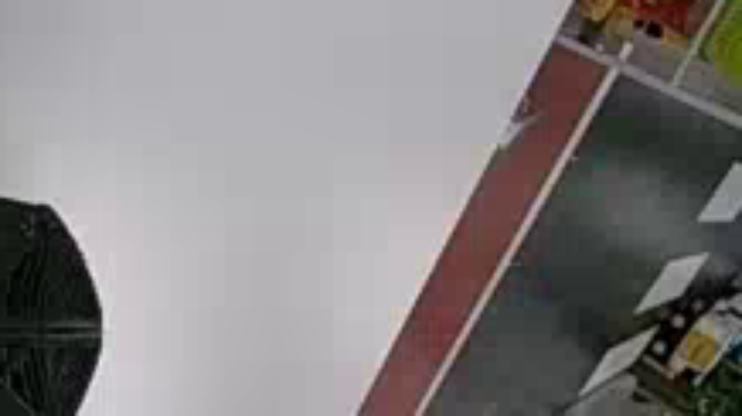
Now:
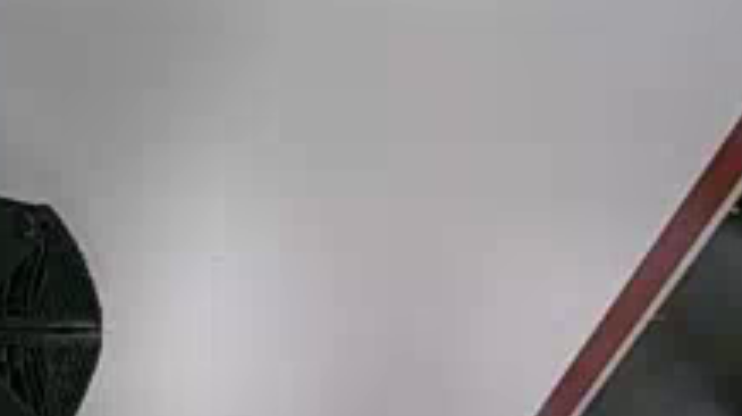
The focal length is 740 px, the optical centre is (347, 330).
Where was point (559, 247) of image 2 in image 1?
[388, 196]
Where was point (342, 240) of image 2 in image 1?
[182, 201]
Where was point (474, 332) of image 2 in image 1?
[319, 279]
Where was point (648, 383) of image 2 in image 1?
[511, 328]
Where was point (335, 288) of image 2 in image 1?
[181, 245]
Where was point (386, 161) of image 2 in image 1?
[214, 126]
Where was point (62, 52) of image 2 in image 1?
out of view
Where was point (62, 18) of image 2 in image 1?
out of view
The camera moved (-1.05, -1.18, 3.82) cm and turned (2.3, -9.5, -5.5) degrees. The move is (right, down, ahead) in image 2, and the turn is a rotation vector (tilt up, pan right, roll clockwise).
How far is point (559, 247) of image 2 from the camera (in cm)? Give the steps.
Same point in image 1: (388, 196)
Lens distortion: small
Corrected for the turn = (388, 196) rotated by (-2.3, 9.5, 5.5) degrees = (524, 234)
Parallax in x = 524 - 559 = -35 px
Pixels from centre = 524 - 347 = 177 px
Depth = (focal length * move right - pixels from centre * move ahead) / parallax = (740 * (-1.05) - 177 * 3.82) / (-35) = (-777 - 676.14) / (-35) = -1453.14 / (-35) = 41.5 cm
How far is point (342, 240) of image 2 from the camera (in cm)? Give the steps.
Same point in image 1: (182, 201)
Lens distortion: small
Corrected for the turn = (182, 201) rotated by (-2.3, 9.5, 5.5) degrees = (319, 225)
Parallax in x = 319 - 342 = -23 px
Pixels from centre = 319 - 347 = -28 px
Depth = (focal length * move right - pixels from centre * move ahead) / parallax = (740 * (-1.05) - (-28) * 3.82) / (-23) = (-777 - (-106.96)) / (-23) = -670.04 / (-23) = 29.1 cm
